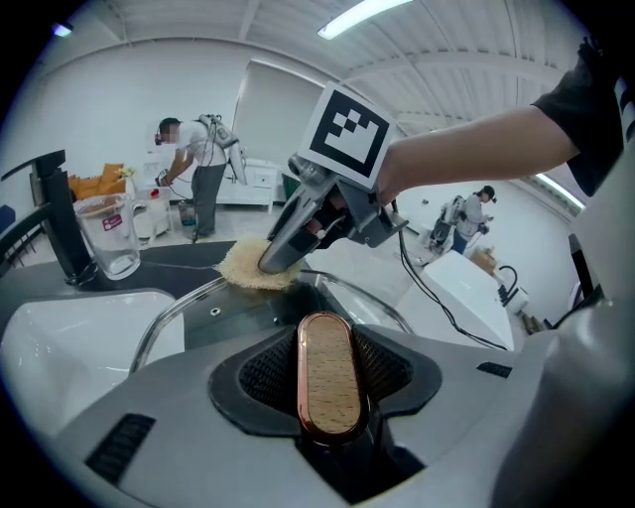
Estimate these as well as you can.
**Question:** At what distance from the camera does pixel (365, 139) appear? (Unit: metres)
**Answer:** Roughly 0.10 m.

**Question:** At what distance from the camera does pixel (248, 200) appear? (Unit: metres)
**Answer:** Roughly 2.13 m.

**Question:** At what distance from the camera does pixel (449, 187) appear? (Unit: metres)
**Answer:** Roughly 3.26 m.

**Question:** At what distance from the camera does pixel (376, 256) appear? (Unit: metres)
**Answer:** Roughly 2.15 m.

